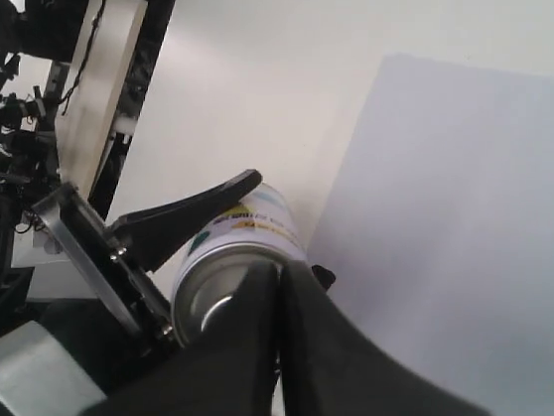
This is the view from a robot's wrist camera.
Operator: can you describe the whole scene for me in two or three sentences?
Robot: a dark gripper is holding a white cylindrical container with a colourful label and a shiny metal end. it's over a pale surface with a flat, light bluish-grey sheet on the right. on the left there's a cluttered background with dark equipment, a cable and a pale board.
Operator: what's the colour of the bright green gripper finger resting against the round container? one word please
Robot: black
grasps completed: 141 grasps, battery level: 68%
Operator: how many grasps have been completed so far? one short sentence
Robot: 141 grasps have been completed so far.
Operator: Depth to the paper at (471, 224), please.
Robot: 251mm
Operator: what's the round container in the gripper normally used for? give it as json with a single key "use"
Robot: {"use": "holding food or drink"}
